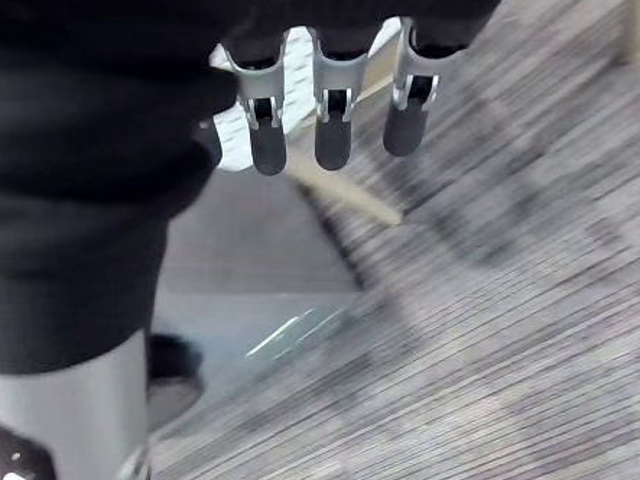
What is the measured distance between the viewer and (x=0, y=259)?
0.058 m

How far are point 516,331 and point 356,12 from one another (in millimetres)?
715

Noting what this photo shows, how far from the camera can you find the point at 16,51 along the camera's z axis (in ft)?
0.151

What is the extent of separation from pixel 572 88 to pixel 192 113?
78.1 cm

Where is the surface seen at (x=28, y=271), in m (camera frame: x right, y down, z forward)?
(-0.041, 0.004, 0.060)

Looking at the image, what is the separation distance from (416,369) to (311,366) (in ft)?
0.619

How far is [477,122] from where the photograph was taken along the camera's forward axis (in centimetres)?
76.6

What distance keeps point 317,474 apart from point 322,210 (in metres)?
0.475

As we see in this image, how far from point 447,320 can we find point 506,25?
47.6cm

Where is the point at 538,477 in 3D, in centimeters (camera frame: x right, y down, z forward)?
(29.6, 32.7, 68.0)

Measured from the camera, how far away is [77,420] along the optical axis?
79mm

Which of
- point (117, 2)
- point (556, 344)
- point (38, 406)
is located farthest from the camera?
point (556, 344)

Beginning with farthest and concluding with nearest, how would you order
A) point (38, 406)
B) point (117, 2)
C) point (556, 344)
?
1. point (556, 344)
2. point (38, 406)
3. point (117, 2)

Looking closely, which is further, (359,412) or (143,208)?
(359,412)

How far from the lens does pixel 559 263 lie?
0.699 meters

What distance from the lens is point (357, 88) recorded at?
152 mm

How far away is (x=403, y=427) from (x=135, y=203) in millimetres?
786

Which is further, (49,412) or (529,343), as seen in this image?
(529,343)

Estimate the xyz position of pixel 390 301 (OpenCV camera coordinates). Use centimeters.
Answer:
(11.7, 10.4, 79.7)

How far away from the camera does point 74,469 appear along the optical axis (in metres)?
0.083

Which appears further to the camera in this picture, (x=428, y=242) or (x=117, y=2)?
(x=428, y=242)

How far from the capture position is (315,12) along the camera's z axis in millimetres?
73

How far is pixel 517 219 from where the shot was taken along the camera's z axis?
72.7cm
